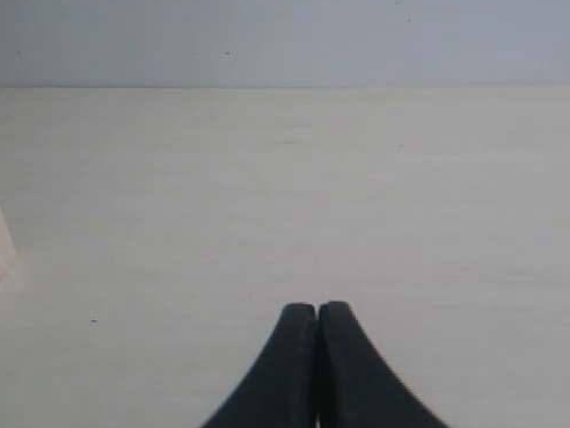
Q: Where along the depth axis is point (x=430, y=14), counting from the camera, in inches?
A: 24 in
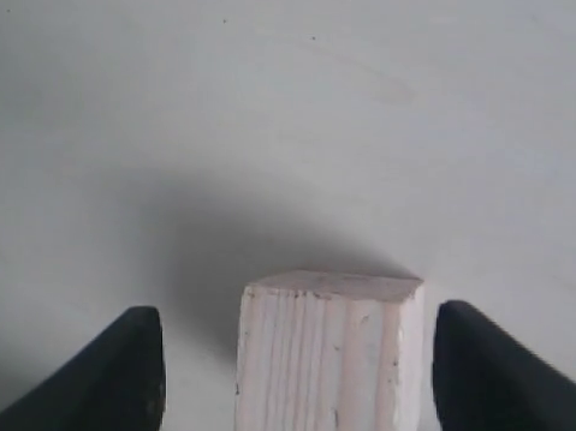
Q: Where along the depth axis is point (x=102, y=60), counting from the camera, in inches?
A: 10 in
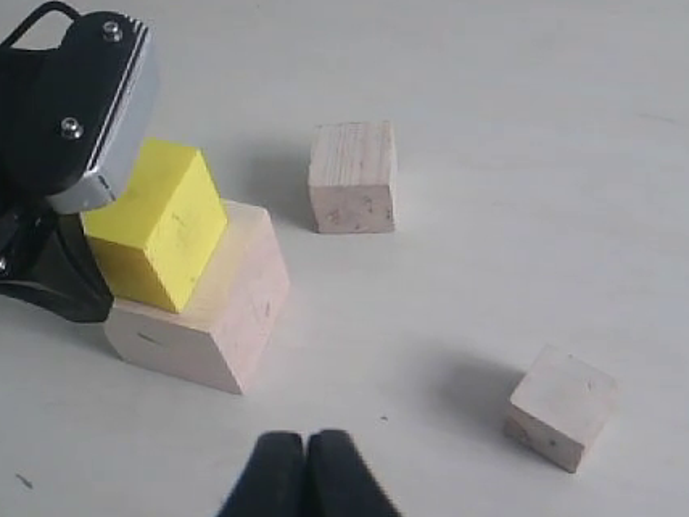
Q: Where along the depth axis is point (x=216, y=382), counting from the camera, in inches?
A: 18 in
